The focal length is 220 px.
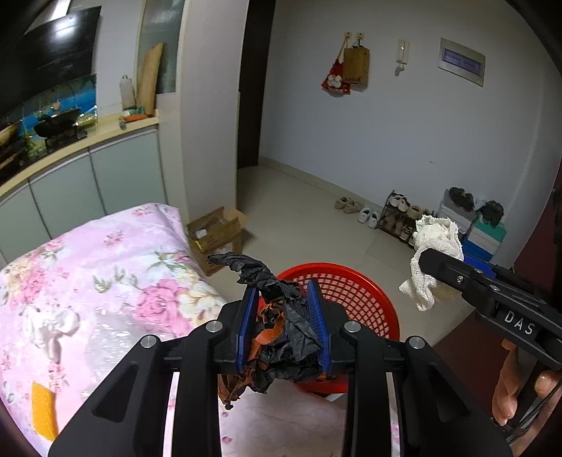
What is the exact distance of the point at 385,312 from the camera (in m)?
0.291

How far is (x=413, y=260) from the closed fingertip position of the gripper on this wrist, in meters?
0.102

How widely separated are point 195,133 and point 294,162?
1.502 metres

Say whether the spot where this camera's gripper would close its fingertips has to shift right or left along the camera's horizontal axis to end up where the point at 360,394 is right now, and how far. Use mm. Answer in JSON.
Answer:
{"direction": "right", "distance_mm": 22}

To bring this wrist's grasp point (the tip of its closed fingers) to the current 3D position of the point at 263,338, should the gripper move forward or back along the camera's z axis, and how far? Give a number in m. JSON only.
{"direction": "back", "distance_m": 0.052}

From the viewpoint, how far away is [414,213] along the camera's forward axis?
1.376m

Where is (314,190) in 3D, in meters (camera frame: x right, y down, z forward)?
(0.333, -0.420, 2.045)

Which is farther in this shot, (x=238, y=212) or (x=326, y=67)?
(x=326, y=67)

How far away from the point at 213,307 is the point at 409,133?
1770 mm

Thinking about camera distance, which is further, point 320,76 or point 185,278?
point 320,76

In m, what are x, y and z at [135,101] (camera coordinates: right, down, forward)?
(-0.933, -0.850, 0.959)

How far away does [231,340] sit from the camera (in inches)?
2.71

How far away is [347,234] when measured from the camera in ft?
5.061

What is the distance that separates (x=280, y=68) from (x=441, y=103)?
4.988ft

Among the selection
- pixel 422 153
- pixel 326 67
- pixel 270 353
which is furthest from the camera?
pixel 326 67

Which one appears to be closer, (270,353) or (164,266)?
(270,353)

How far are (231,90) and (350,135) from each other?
120.6cm

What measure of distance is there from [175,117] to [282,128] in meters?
1.523

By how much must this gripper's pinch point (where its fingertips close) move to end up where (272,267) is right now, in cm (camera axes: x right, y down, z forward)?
(-4.3, 15.7, 109.2)

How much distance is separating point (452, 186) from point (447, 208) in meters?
0.247

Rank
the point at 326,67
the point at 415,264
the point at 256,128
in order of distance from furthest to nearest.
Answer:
the point at 256,128, the point at 326,67, the point at 415,264

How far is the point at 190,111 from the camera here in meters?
0.742

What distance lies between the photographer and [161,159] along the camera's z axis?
3.233ft

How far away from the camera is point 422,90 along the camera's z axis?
109.2 centimetres

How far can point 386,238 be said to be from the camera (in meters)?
1.542

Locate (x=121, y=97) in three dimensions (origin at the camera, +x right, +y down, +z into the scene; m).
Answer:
(-1.063, -0.907, 0.928)

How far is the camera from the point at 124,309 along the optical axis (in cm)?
21.0
